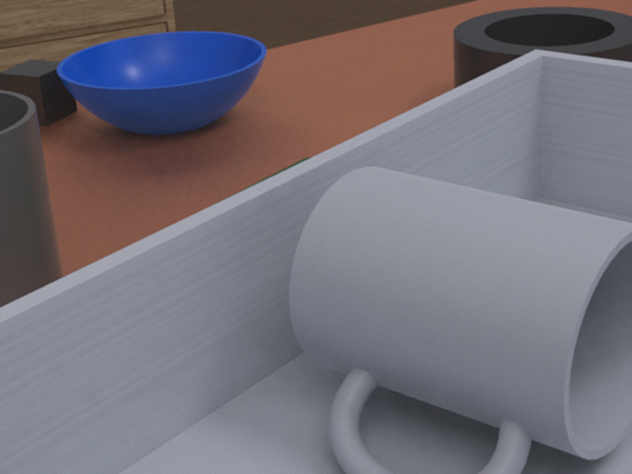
Quick one: depth of the bowl at x=163, y=69? Round it.

79 cm

What's the distance from my viewpoint to pixel x=558, y=249? Round it.

35 cm

Which has the larger distance to the camera, pixel x=170, y=181 or pixel x=498, y=213?

pixel x=170, y=181

Which object lies further away from the lens, the block at x=40, y=89 or pixel x=469, y=153?

the block at x=40, y=89

Which of these two is further from the camera: pixel x=431, y=348, pixel x=150, y=58?

pixel x=150, y=58

Range to pixel x=336, y=213? Round it.

39 cm

From pixel x=558, y=249, how far is the block at x=40, y=89? Round it.

47 cm

